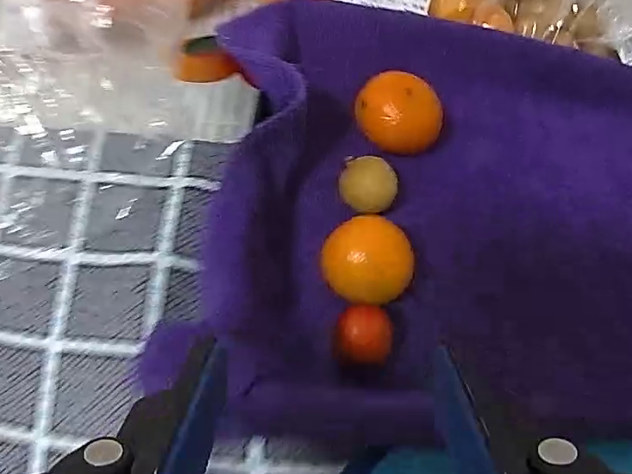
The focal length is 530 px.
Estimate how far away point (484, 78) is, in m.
0.281
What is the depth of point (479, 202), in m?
0.246
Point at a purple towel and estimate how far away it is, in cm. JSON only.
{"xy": [546, 221], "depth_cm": 24.6}
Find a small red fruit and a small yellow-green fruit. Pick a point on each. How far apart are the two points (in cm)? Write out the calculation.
Small red fruit: at (362, 333), depth ≈ 18.4 cm
Small yellow-green fruit: at (369, 184), depth ≈ 22.1 cm
Difference in the image plane ≈ 5.5 cm
Depth difference = 22.1 − 18.4 = 3.7 cm
Total distance = √(difference in the image plane² + depth difference²) = √(5.5² + 3.7²) = 6.6 cm
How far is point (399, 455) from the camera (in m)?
0.181
